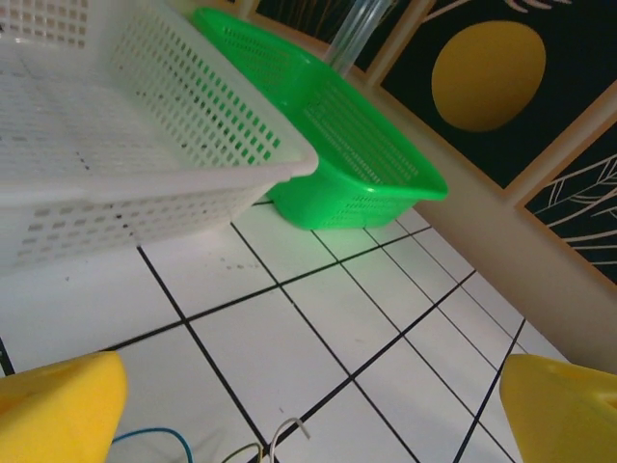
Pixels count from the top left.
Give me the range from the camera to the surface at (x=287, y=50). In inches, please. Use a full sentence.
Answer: From where the picture was taken, the surface at (x=287, y=50) is about 24.5in away.
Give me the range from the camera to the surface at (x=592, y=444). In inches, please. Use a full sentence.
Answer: From where the picture was taken, the surface at (x=592, y=444) is about 2.6in away.
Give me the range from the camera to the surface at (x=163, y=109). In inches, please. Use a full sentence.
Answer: From where the picture was taken, the surface at (x=163, y=109) is about 15.8in away.
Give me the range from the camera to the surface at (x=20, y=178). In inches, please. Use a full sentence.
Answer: From where the picture was taken, the surface at (x=20, y=178) is about 5.8in away.
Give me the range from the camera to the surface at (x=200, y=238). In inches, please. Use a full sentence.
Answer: From where the picture was taken, the surface at (x=200, y=238) is about 13.1in away.
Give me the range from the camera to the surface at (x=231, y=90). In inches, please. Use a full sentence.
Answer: From where the picture was taken, the surface at (x=231, y=90) is about 14.1in away.
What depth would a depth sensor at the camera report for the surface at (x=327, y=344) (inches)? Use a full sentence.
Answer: From the viewpoint of this photo, the surface at (x=327, y=344) is 12.7in away.
